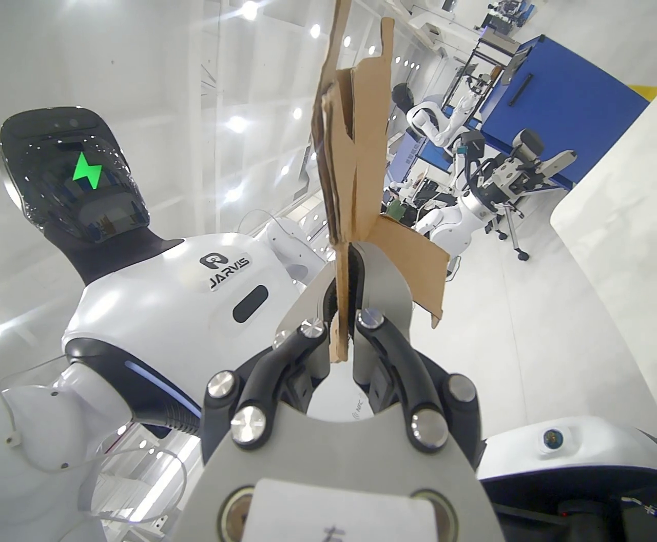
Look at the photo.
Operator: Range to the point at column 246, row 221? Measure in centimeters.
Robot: 569.4
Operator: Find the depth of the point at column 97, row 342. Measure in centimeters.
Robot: 25.9
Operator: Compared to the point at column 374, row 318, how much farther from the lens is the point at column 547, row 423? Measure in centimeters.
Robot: 54.9
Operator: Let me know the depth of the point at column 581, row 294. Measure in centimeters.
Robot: 115.3
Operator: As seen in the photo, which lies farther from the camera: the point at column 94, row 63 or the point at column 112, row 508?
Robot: point at column 112, row 508
